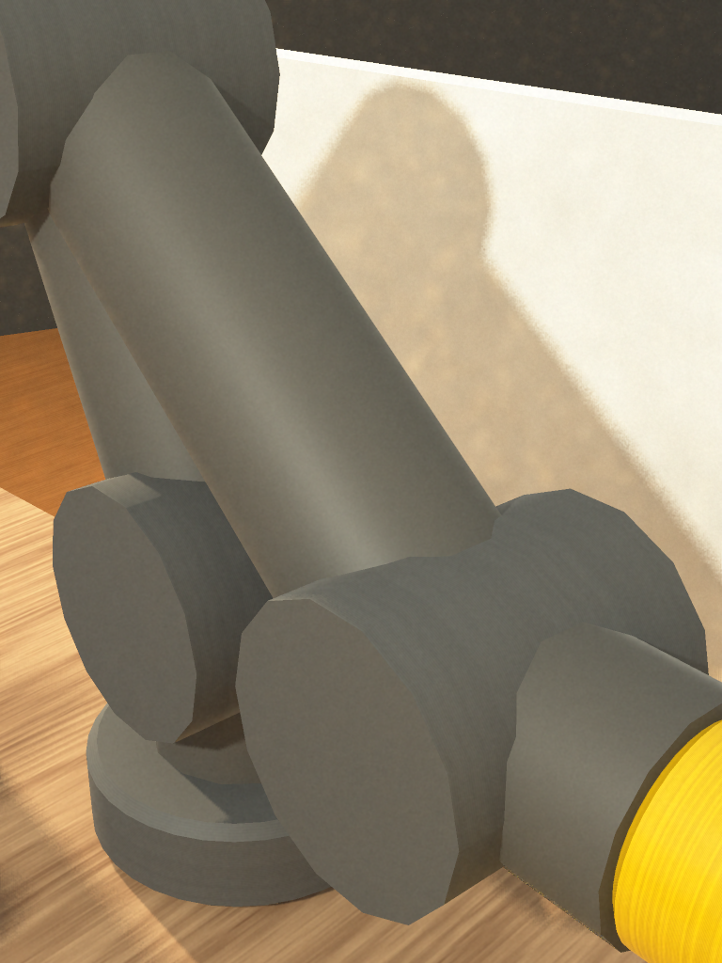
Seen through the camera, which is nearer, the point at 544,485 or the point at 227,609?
the point at 227,609

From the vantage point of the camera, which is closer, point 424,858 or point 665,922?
point 665,922

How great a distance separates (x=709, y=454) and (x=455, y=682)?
28.6 centimetres

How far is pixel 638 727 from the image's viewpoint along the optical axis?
0.967 ft

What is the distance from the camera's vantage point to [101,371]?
416 millimetres

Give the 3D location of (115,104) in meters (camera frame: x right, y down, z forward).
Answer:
(-0.071, -0.109, 0.389)

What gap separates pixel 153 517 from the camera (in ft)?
1.298

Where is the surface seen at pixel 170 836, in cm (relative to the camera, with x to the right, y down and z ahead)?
(-6.1, 11.4, 43.0)

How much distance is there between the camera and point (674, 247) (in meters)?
0.536

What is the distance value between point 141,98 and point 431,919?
0.898ft

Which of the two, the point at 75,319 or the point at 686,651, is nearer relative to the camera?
the point at 686,651

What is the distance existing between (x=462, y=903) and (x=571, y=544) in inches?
6.34

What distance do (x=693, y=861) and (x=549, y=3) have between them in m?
3.895

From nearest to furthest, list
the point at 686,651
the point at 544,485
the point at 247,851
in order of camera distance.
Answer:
1. the point at 686,651
2. the point at 247,851
3. the point at 544,485

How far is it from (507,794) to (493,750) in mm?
12

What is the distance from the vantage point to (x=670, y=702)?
0.979 ft

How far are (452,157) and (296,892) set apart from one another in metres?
0.328

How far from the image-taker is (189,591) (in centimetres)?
38.8

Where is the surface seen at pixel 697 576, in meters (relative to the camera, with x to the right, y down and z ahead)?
(0.145, 0.041, 0.579)

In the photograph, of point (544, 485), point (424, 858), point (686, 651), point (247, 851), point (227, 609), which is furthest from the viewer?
point (544, 485)

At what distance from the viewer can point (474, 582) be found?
0.325 meters

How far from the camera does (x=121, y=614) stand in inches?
16.47

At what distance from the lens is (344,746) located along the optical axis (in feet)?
1.065
